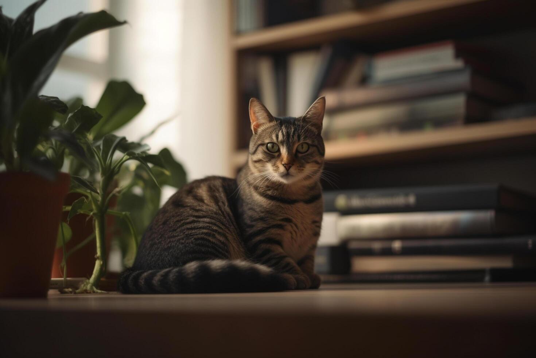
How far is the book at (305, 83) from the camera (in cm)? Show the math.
Opposite edges: (304, 51), (302, 114)
Actual span ≈ 21.7 cm
Apparent span = √((304 - 302)² + (114 - 51)²) = 63 px
Focal length ≈ 530 px
Depth = focal length · actual span / apparent span = 530 · 21.7 / 63 = 182.6 cm
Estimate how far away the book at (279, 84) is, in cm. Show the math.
Opposite edges: (280, 53), (280, 116)
Actual span ≈ 22.1 cm
Apparent span = 116 - 53 = 63 px
Depth = focal length · actual span / apparent span = 530 · 22.1 / 63 = 185.9 cm
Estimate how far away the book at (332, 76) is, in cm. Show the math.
Opposite edges: (341, 41), (310, 103)
Actual span ≈ 22.8 cm
Apparent span = √((341 - 310)² + (103 - 41)²) = 69 px
Depth = focal length · actual span / apparent span = 530 · 22.8 / 69 = 175.1 cm
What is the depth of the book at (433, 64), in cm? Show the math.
Opposite edges: (368, 73), (477, 55)
Actual span ≈ 32.7 cm
Apparent span = √((477 - 368)² + (73 - 55)²) = 110 px
Depth = focal length · actual span / apparent span = 530 · 32.7 / 110 = 157.6 cm
